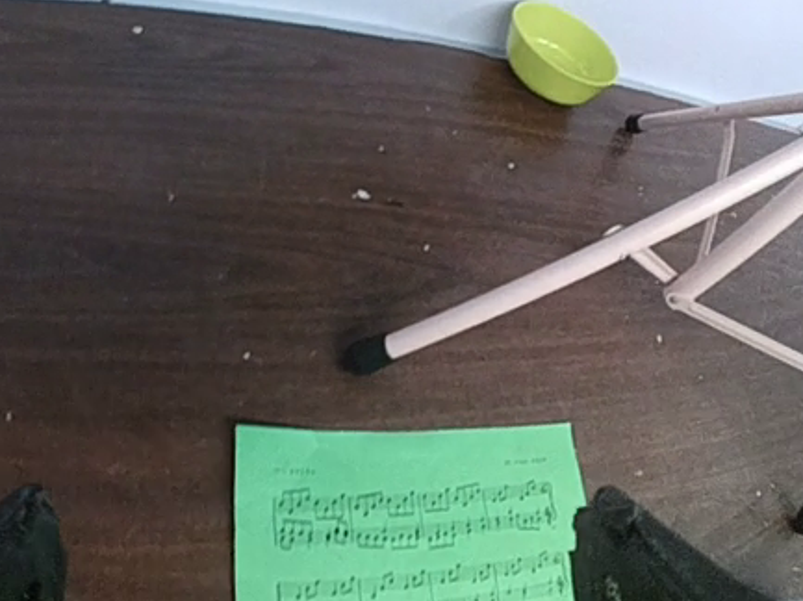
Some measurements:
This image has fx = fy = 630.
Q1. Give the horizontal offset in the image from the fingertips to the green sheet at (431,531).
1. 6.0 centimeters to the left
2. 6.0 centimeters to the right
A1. 2.

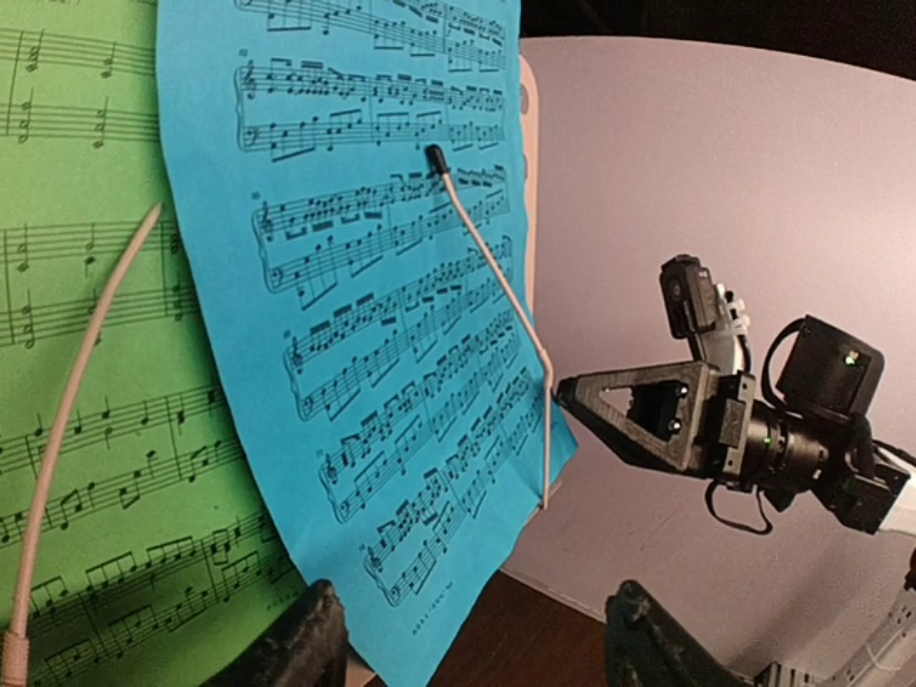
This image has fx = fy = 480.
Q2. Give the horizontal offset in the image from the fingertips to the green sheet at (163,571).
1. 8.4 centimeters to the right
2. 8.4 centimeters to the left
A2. 2.

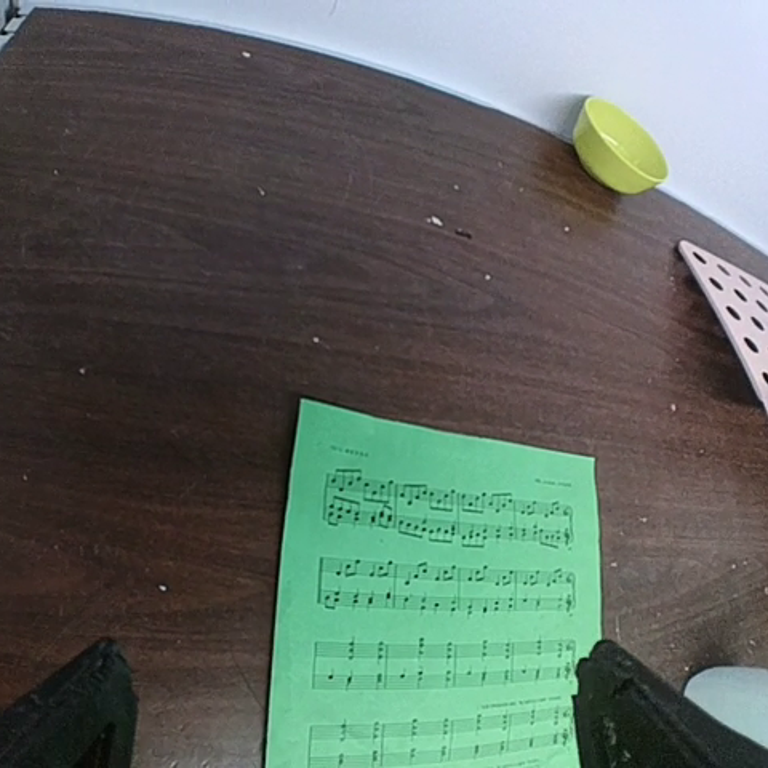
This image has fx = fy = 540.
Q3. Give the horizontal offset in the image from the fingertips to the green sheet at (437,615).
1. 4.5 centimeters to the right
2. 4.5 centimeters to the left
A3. 1.

